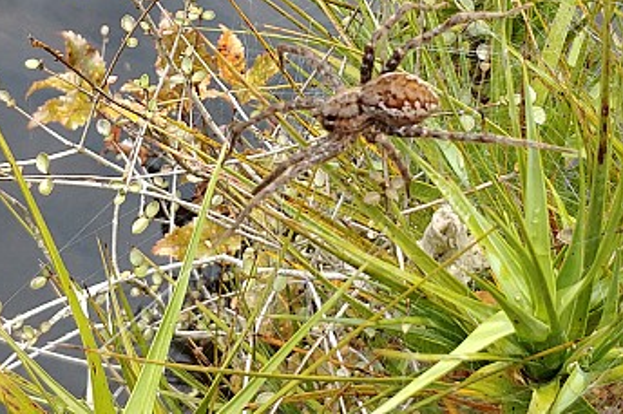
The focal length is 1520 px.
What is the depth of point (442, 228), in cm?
25.0
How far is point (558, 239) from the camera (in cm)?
23.6
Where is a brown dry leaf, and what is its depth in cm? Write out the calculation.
Pixel: (207, 244)
Edge pixels: (153, 246), (239, 239)
Size in pixels = sqrt((239 - 153)**2 + (246 - 239)**2) = 86 px
Actual size ~ 1.9 cm
Depth = focal length * actual size / size in pixels = 1520 * 1.9 / 86 = 33.6 cm
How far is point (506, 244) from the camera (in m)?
0.24
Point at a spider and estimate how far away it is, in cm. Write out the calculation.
Pixel: (370, 105)
Edge pixels: (236, 217), (526, 8)
Size in pixels = sqrt((526 - 236)**2 + (217 - 8)**2) = 357 px
Actual size ~ 6.2 cm
Depth = focal length * actual size / size in pixels = 1520 * 6.2 / 357 = 26.4 cm
